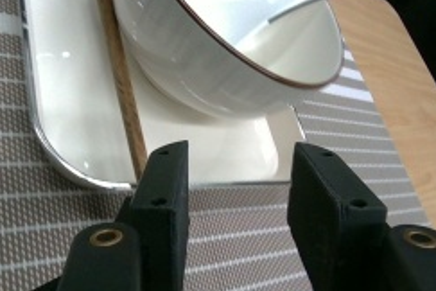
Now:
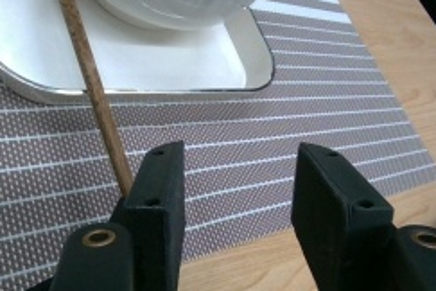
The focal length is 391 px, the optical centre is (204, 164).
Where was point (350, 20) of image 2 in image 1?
[373, 98]
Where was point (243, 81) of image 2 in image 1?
[274, 167]
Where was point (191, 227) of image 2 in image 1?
out of view
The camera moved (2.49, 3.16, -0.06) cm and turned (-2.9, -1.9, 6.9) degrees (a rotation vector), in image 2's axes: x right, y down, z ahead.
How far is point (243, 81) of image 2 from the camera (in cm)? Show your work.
Match in image 1: (274, 167)
Lens distortion: small
Corrected for the turn = (274, 167) rotated by (2.9, 1.9, -6.9) degrees = (286, 138)
Shift in y = 138 - 81 = 57 px
Pixels from centre = 138 - 164 = -26 px
Depth = (focal length * move down - pixels from centre * move ahead) / shift = (391 * 3.16 - (-26) * (-0.06)) / 57 = (1235.56 - 1.56) / 57 = 1234 / 57 = 21.6 cm
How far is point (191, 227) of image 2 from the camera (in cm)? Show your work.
Match in image 1: out of view, so can't triangulate
Depth: about 16.9 cm
